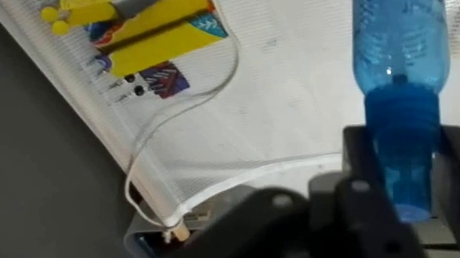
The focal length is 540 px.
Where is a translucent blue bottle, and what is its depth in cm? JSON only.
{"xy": [402, 46], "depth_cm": 16.9}
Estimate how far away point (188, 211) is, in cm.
47.9
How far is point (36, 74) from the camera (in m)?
0.441
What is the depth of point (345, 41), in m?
0.369
